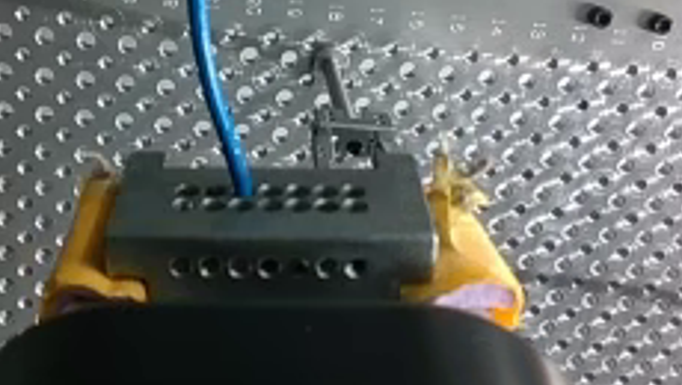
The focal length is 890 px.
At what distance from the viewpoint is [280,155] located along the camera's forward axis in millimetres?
500

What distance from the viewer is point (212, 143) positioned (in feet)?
1.55

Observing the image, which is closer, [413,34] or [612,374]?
[413,34]

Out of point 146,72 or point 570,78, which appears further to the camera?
point 570,78

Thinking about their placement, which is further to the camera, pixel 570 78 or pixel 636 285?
pixel 636 285

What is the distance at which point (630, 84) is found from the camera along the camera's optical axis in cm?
50.4

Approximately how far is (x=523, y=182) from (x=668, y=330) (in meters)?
0.14

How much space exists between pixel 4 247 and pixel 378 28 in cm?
23.9

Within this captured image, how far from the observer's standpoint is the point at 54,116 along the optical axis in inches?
18.08

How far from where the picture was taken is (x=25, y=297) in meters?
0.50

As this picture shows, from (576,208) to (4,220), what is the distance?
0.33 meters

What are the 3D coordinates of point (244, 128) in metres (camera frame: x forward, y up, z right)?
(0.488, 0.035, -0.053)

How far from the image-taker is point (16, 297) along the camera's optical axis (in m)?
0.50

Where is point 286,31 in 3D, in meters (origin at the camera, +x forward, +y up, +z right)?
(0.461, 0.084, -0.028)

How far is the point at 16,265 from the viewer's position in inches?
19.35

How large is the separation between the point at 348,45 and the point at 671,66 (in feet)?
0.58

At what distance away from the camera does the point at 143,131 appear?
466 mm
